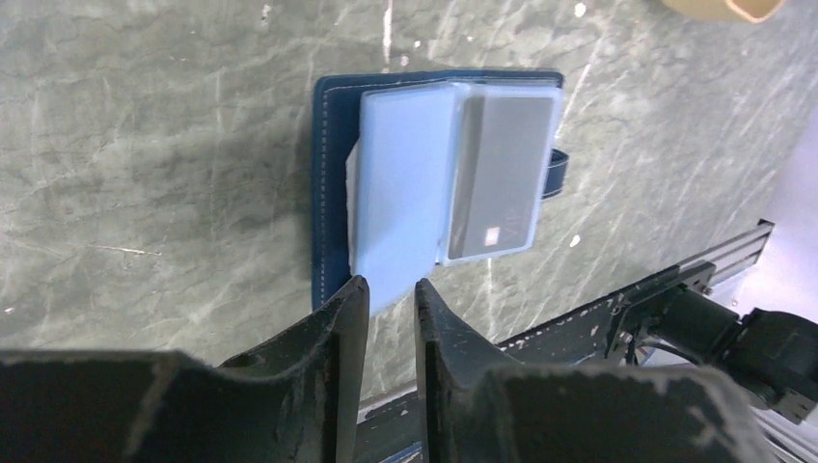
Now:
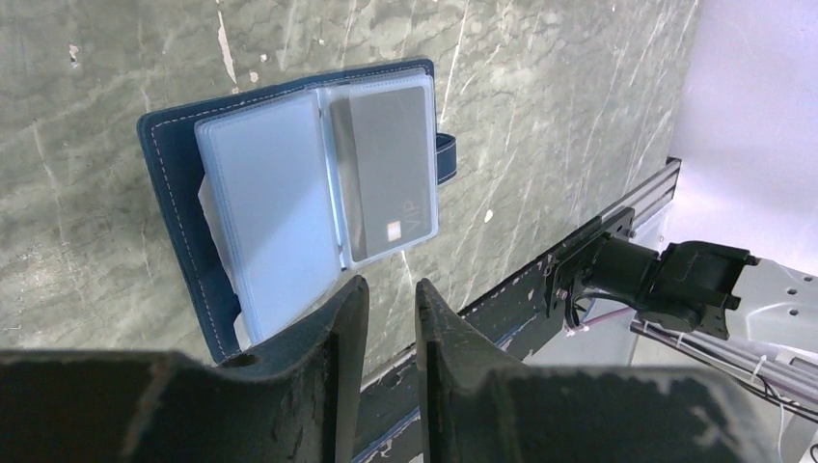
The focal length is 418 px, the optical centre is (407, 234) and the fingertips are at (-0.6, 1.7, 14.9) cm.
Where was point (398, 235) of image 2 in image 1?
[495, 242]
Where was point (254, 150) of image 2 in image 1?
[402, 130]
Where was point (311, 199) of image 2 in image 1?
[430, 188]
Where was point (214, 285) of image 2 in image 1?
[334, 251]
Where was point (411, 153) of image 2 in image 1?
[526, 163]
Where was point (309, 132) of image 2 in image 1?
[446, 122]
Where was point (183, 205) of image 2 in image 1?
[331, 169]
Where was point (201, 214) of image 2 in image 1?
[343, 181]
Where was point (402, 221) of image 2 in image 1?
[502, 228]
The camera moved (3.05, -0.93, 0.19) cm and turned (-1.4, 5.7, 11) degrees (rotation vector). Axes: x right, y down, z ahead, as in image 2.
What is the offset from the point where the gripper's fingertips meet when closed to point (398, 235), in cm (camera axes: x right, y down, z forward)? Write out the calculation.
Same point in image 1: (495, 242)
Lens distortion: small
With the camera's turn undone = (495, 242) rotated by (1.4, -5.7, -11) degrees = (452, 219)
Shift in x = 452 − 398 = 54 px
Pixels from centre = 452 − 407 = 45 px
Depth = (focal length × move right − pixels from centre × move ahead) / shift = (418 × 3.05 − 45 × 0.19) / 54 = (1274.9 − 8.55) / 54 = 1266.35 / 54 = 23.5 cm
Right of the camera = (x − centre x) × depth / focal length = (398 − 407) × 23.5 / 418 = -0.5 cm
Down from the camera = (y − centre y) × depth / focal length = (235 − 234) × 23.5 / 418 = 0.1 cm
Offset = (right, down, depth) − fingertips = (-0.5, 0.1, 23.5) − (-0.6, 1.7, 14.9) = (0.1, -1.6, 8.6) cm
Would closing now pinch that exact spot? no
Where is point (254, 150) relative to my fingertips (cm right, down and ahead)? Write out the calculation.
Same point in image 1: (402, 130)
Lens distortion: small
With the camera's turn undone = (402, 130) rotated by (1.4, -5.7, -11) degrees = (339, 125)
Shift in x = 339 − 254 = 85 px
Pixels from centre = 339 − 407 = -68 px
Depth = (focal length × move right − pixels from centre × move ahead) / shift = (418 × 3.05 − (-68) × 0.19) / 85 = (1274.9 − (-12.92)) / 85 = 1287.82 / 85 = 15.2 cm
Right of the camera = (x − centre x) × depth / focal length = (254 − 407) × 15.2 / 418 = -5.6 cm
Down from the camera = (y − centre y) × depth / focal length = (150 − 234) × 15.2 / 418 = -3.1 cm
Offset = (right, down, depth) − fingertips = (-5.6, -3.1, 15.2) − (-0.6, 1.7, 14.9) = (-5.0, -4.8, 0.3) cm
Would closing now pinch that exact spot? no
